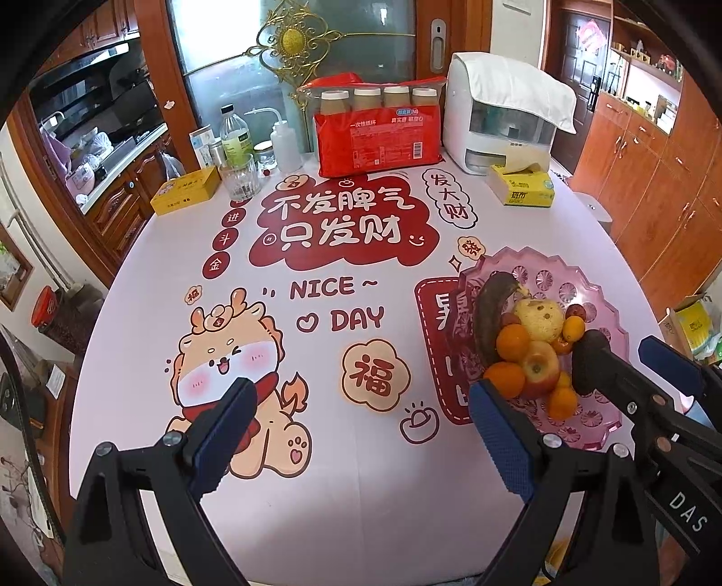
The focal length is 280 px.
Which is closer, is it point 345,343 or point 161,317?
point 345,343

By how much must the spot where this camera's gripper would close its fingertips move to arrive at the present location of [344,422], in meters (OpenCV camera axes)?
(-0.016, 0.094, 0.157)

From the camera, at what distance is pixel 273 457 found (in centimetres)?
26.6

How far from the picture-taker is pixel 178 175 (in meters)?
1.43

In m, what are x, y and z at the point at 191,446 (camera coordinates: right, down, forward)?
(-0.052, 0.044, 0.066)

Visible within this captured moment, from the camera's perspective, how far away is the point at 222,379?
320 millimetres

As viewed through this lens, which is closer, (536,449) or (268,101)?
(536,449)

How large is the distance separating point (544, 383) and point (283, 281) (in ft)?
1.22

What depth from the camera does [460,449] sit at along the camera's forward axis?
0.855ft

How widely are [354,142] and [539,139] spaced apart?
0.43 m

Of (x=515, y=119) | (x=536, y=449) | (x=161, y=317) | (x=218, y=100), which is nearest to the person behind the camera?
(x=536, y=449)

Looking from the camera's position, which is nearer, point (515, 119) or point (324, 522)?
point (324, 522)

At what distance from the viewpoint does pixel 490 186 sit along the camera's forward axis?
53.0cm

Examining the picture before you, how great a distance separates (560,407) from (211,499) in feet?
1.33

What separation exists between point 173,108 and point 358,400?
0.83 metres

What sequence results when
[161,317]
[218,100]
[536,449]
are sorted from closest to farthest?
[536,449]
[161,317]
[218,100]

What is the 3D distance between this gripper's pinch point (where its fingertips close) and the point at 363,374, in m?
0.19

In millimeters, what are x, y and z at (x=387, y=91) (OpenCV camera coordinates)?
(59, -441, 442)

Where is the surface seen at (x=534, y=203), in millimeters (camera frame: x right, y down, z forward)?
(376, -221, 480)

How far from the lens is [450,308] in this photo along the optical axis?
286mm

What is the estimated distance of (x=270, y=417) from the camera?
0.29 metres

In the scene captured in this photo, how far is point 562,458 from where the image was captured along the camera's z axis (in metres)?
0.06

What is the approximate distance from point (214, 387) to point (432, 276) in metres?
0.34

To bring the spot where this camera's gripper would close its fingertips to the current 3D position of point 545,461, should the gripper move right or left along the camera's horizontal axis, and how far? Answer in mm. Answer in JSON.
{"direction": "right", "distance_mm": 55}

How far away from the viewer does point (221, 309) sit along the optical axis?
38.2 centimetres

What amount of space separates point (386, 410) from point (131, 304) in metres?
0.50

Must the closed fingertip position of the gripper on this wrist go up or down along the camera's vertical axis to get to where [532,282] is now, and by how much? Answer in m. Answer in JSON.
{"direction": "up", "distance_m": 0.068}
